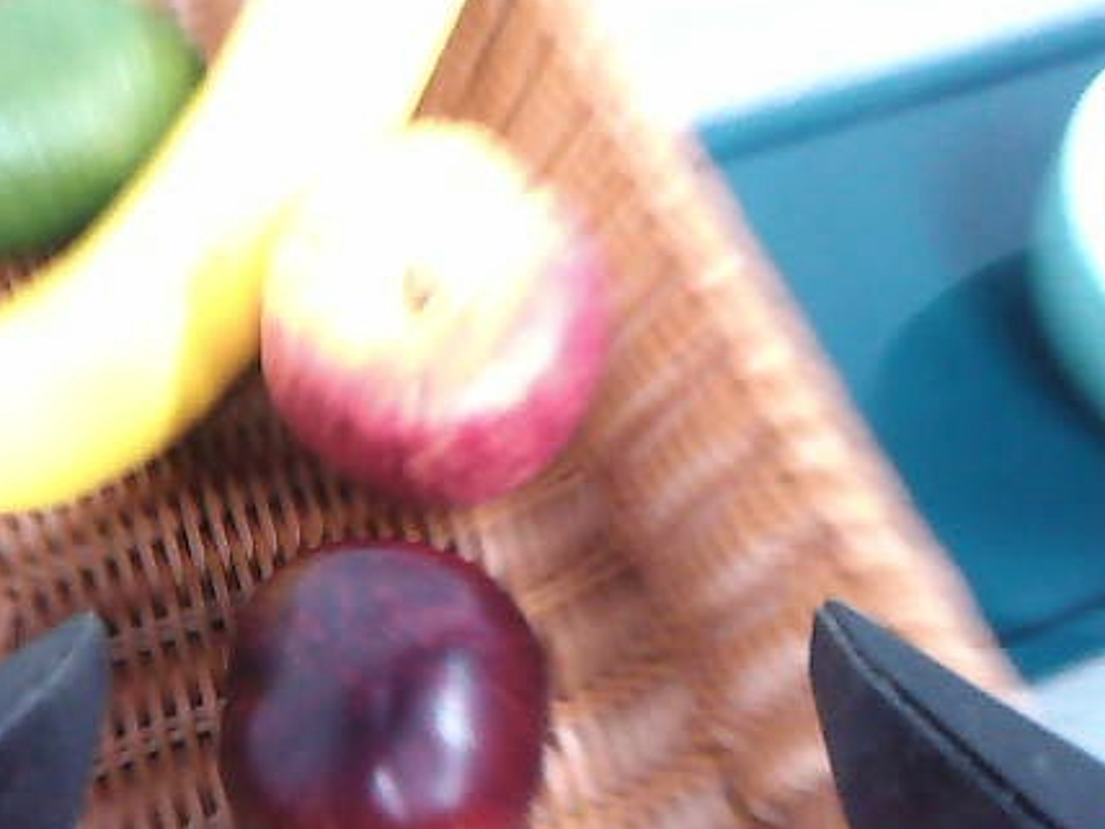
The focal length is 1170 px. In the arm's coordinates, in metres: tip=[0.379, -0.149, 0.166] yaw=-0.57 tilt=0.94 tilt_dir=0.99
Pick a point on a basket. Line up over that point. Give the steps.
Basket: at (721, 499)
Spot straight below the gripper: (464, 817)
Gap right in the image ≈ 0.052 m
Gap up in the image ≈ 0.063 m
Image right, in the arm's axes = (cos(yaw), sin(yaw)) = (cos(-0.57), sin(-0.57)) = (0.842, -0.540)
Image up, in the arm's axes = (-sin(yaw), cos(yaw)) = (0.540, 0.842)
Move = gap right · image right + gap up · image up = 0.052 · (0.842, -0.540) + 0.063 · (0.540, 0.842) = (0.078, 0.025) m
Target = tip + move = (0.379, -0.149) + (0.078, 0.025) = (0.457, -0.124) m
Distance to move = √(0.078² + 0.025²) = 0.082 m
Lined up to begin with (within 0.02 m)? 0.082 ≥ 0.02, so no
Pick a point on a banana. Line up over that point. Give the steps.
Banana: at (78, 373)
Spot straight below the gripper: (464, 817)
Gap right in the image ≈ -0.073 m
Gap up in the image ≈ 0.077 m
Image right, in the arm's axes = (cos(yaw), sin(yaw)) = (cos(-0.57), sin(-0.57)) = (0.842, -0.540)
Image up, in the arm's axes = (-sin(yaw), cos(yaw)) = (0.540, 0.842)
Move = gap right · image right + gap up · image up = -0.073 · (0.842, -0.540) + 0.077 · (0.540, 0.842) = (-0.020, 0.104) m
Target = tip + move = (0.379, -0.149) + (-0.020, 0.104) = (0.359, -0.045) m
Distance to move = √((-0.020)² + 0.104²) = 0.106 m
Lined up to begin with (within 0.02 m)? 0.106 ≥ 0.02, so no
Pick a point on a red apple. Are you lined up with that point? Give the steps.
Red apple: at (435, 287)
Spot straight below the gripper: (464, 817)
Gap right in the image ≈ -0.005 m
Gap up in the image ≈ 0.088 m
Image right, in the arm's axes = (cos(yaw), sin(yaw)) = (cos(-0.57), sin(-0.57)) = (0.842, -0.540)
Image up, in the arm's axes = (-sin(yaw), cos(yaw)) = (0.540, 0.842)
Move = gap right · image right + gap up · image up = -0.005 · (0.842, -0.540) + 0.088 · (0.540, 0.842) = (0.043, 0.077) m
Target = tip + move = (0.379, -0.149) + (0.043, 0.077) = (0.422, -0.072) m
Distance to move = √(0.043² + 0.077²) = 0.088 m
Lined up (within 0.02 m)? 0.088 ≥ 0.02, so no
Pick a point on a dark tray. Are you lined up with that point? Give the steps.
Dark tray: at (889, 189)
Spot straight below the gripper: (464, 817)
Gap right in the image ≈ 0.118 m
Gap up in the image ≈ 0.174 m
Image right, in the arm's axes = (cos(yaw), sin(yaw)) = (cos(-0.57), sin(-0.57)) = (0.842, -0.540)
Image up, in the arm's axes = (-sin(yaw), cos(yaw)) = (0.540, 0.842)
Move = gap right · image right + gap up · image up = 0.118 · (0.842, -0.540) + 0.174 · (0.540, 0.842) = (0.193, 0.083) m
Target = tip + move = (0.379, -0.149) + (0.193, 0.083) = (0.572, -0.066) m
Distance to move = √(0.193² + 0.083²) = 0.210 m
Lined up (within 0.02 m)? 0.210 ≥ 0.02, so no
